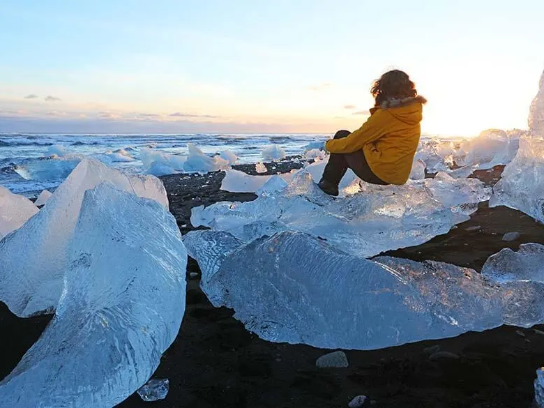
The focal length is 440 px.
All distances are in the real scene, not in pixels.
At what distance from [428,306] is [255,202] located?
200 centimetres

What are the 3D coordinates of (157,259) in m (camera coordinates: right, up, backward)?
(-0.41, -0.20, -1.54)

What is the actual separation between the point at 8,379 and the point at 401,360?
1.25 meters

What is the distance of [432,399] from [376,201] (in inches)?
74.0

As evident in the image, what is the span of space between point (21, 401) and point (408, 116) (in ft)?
9.53

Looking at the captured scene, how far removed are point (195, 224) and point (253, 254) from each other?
1830 mm

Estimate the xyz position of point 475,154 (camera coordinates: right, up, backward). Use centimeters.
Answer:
(353, 86, -767)

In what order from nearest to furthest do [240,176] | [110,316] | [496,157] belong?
1. [110,316]
2. [240,176]
3. [496,157]

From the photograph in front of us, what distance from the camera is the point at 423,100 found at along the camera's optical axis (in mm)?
3267

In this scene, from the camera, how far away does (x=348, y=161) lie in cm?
351

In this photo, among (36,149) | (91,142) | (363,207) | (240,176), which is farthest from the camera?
(91,142)

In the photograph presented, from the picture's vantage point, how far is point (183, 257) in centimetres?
172

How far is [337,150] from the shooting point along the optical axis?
3421 millimetres

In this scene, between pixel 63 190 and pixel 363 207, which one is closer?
pixel 63 190

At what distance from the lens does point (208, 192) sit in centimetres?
590

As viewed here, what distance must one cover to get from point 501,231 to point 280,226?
1618mm

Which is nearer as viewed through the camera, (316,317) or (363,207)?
(316,317)

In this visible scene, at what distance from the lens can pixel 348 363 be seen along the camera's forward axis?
5.05 ft

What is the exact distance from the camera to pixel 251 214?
339 centimetres

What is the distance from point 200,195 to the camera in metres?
5.65

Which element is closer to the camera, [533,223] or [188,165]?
[533,223]

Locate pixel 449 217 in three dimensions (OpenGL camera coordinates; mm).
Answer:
(1247, -93, -3096)

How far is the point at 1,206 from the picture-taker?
101 inches
